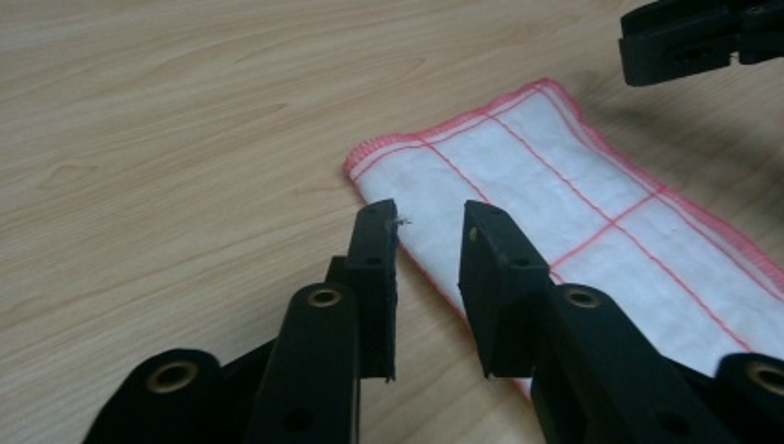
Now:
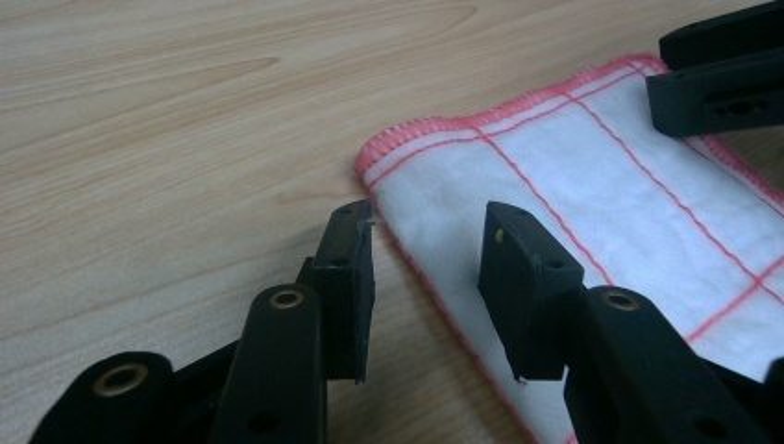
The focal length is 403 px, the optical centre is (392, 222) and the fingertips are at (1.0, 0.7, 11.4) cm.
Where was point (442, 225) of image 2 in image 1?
[403, 200]
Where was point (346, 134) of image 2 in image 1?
[336, 149]
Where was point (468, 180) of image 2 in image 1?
[417, 170]
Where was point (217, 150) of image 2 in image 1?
[251, 165]
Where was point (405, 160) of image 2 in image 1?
[376, 161]
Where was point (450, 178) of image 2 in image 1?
[404, 170]
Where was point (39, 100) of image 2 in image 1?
[132, 141]
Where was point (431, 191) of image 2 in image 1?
[393, 179]
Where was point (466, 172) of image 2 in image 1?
[415, 166]
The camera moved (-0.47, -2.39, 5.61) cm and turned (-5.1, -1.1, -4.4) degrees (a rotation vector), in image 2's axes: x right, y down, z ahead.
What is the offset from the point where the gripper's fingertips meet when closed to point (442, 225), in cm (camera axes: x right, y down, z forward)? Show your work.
Same point in image 1: (403, 200)
Lens distortion: small
With the camera's turn undone = (403, 200) rotated by (5.1, 1.1, 4.4) degrees = (414, 165)
Shift in y = 165 − 225 = -60 px
Pixels from centre = 165 − 222 = -57 px
Depth = (focal length × move down − pixels from centre × move ahead) ÷ shift = (403 × (-2.39) − (-57) × 5.61) ÷ (-60) = (-963.17 − (-319.77)) ÷ (-60) = -643.4 ÷ (-60) = 10.7 cm
Right of the camera = (x − centre x) × depth ÷ focal length = (442 − 392) × 10.7 ÷ 403 = 1.3 cm
Down from the camera = (y − centre y) × depth ÷ focal length = (225 − 222) × 10.7 ÷ 403 = 0.1 cm
Offset = (right, down, depth) − fingertips = (1.3, 0.1, 10.7) − (1.0, 0.7, 11.4) = (0.3, -0.6, -0.7) cm
Between the fingers? yes
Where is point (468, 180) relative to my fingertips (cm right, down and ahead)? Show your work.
Same point in image 1: (417, 170)
Lens distortion: small
With the camera's turn undone = (417, 170) rotated by (5.1, 1.1, 4.4) degrees = (431, 135)
Shift in y = 135 − 180 = -45 px
Pixels from centre = 135 − 222 = -87 px
Depth = (focal length × move down − pixels from centre × move ahead) ÷ shift = (403 × (-2.39) − (-87) × 5.61) ÷ (-45) = (-963.17 − (-488.07)) ÷ (-45) = -475.1 ÷ (-45) = 10.6 cm
Right of the camera = (x − centre x) × depth ÷ focal length = (468 − 392) × 10.6 ÷ 403 = 2.0 cm
Down from the camera = (y − centre y) × depth ÷ focal length = (180 − 222) × 10.6 ÷ 403 = -1.1 cm
Offset = (right, down, depth) − fingertips = (2.0, -1.1, 10.6) − (1.0, 0.7, 11.4) = (1.0, -1.8, -0.8) cm
Between the fingers? no
